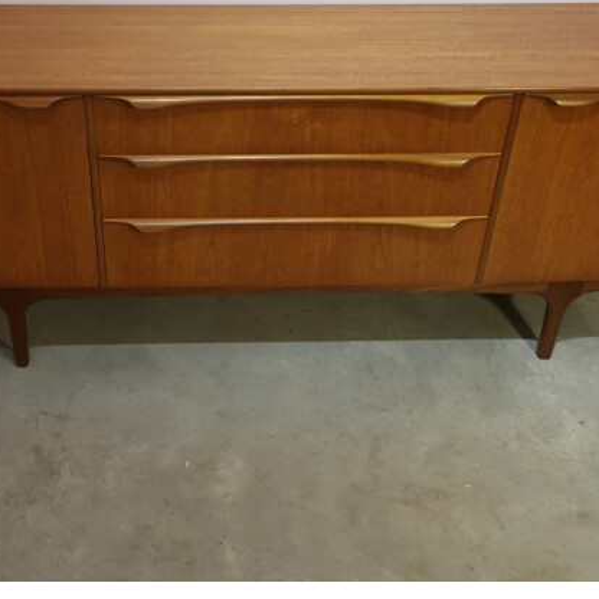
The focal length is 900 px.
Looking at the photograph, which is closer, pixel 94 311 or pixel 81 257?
pixel 81 257

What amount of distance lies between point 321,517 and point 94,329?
835 mm

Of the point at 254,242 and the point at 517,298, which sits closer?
the point at 254,242

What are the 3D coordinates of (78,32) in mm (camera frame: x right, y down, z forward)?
(-526, -635, 2072)

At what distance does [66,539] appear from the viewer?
1.99 metres

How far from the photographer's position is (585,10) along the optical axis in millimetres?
2316

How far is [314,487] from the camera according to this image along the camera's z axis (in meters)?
2.15

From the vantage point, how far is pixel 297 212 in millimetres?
2113

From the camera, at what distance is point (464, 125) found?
6.58ft

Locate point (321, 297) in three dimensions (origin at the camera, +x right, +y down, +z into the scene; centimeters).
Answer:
(6, -1, 264)

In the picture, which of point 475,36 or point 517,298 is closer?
point 475,36

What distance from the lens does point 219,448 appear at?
221 centimetres

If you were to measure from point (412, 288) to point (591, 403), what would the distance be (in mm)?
546

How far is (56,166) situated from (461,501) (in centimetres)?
119

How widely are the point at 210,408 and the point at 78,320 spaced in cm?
50

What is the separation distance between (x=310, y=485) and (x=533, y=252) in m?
0.78

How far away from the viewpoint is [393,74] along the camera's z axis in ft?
6.52

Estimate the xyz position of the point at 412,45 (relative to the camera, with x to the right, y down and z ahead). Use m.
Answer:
(0.27, -0.60, 2.10)

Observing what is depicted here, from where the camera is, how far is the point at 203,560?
6.52 feet

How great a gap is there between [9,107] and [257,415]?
97cm

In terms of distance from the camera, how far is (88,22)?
2122 millimetres
